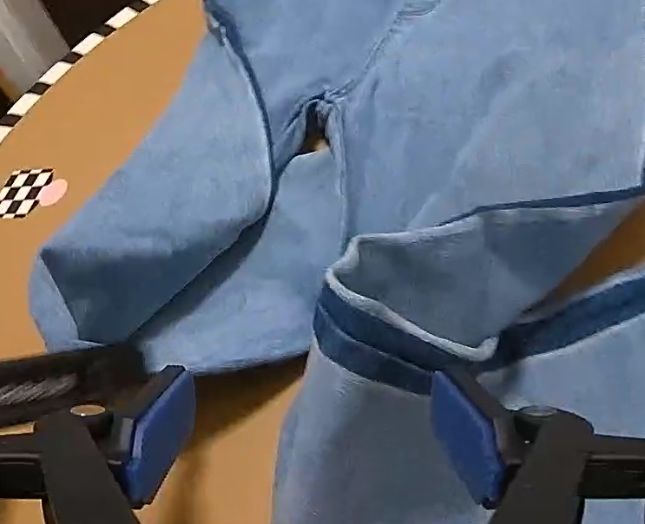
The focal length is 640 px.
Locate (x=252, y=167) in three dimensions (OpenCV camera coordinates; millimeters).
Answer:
(-33, -45, 301)

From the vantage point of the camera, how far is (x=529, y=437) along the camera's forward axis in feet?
0.309

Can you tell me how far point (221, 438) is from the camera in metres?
0.237

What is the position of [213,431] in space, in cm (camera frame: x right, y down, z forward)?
(-4.2, 6.6, 24.0)

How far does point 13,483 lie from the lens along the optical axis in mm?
84

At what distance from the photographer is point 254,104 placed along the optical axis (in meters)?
0.326

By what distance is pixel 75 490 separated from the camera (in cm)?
7.3

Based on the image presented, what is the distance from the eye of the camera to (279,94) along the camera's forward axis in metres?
0.335

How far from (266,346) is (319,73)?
0.537ft

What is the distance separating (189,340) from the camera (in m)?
0.262

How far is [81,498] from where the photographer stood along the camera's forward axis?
0.233ft

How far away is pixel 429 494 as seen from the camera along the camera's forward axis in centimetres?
18.0

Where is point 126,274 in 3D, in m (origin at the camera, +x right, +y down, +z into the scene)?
(-0.082, 0.006, 0.260)

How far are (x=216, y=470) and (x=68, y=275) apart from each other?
10.1cm
